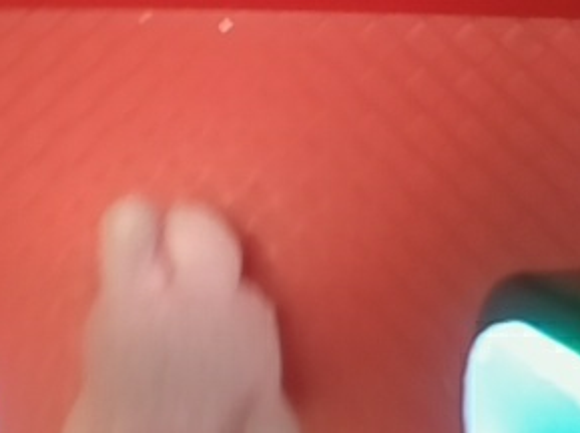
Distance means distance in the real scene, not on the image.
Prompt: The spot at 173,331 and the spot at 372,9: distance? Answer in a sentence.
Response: A straight line from the spot at 173,331 to the spot at 372,9 would be 4 in long.

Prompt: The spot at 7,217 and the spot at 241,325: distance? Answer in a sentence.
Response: A straight line from the spot at 7,217 to the spot at 241,325 would be 3 in long.

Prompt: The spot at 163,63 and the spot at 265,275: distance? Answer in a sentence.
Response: A straight line from the spot at 163,63 to the spot at 265,275 would be 2 in long.

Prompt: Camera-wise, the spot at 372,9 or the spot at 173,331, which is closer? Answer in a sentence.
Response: Of the two, the spot at 372,9 and the spot at 173,331, the one nearest the camera is the spot at 173,331.

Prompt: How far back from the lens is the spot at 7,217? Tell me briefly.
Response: The depth at the spot at 7,217 is 6 in.

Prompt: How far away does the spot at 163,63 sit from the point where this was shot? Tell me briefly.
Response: The spot at 163,63 is at a depth of 7 in.

